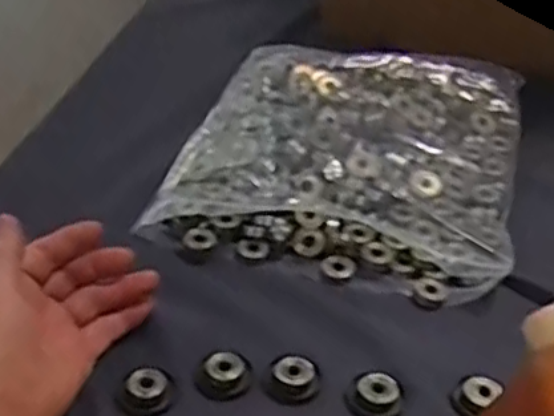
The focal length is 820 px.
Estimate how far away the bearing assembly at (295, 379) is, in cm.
47.4
